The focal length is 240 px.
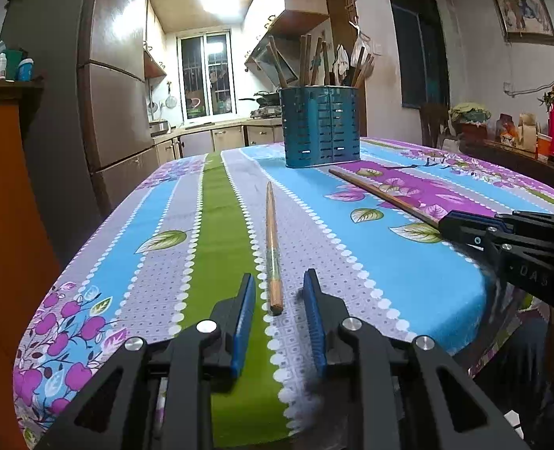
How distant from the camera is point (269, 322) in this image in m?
0.110

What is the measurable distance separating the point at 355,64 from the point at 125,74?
4.218ft

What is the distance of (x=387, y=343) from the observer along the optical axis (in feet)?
0.213

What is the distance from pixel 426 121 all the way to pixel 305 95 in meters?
1.759

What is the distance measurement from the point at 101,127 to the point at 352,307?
80.1cm

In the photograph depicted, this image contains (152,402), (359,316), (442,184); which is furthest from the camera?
(442,184)

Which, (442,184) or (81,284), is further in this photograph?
(442,184)

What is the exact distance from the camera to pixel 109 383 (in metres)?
0.045

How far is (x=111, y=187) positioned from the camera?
623mm

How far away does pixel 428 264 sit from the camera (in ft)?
0.433

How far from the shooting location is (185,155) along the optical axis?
277.8 centimetres

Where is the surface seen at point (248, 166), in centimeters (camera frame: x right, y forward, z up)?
(-5.2, 43.3, 10.7)

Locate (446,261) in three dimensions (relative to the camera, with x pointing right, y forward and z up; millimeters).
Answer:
(112, 130, -25)

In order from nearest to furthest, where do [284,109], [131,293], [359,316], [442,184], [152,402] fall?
[152,402] → [359,316] → [131,293] → [442,184] → [284,109]

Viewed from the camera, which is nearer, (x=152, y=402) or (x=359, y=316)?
(x=152, y=402)

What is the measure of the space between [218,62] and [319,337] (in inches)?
149.45

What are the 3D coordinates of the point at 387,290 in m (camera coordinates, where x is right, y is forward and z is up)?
(0.060, 0.119, -0.036)

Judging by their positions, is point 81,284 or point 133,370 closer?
point 133,370

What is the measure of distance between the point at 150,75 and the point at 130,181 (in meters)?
2.703

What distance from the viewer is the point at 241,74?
2.976 meters

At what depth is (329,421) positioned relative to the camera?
0.208 ft

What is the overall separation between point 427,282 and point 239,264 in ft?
0.390

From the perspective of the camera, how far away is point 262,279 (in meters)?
0.141
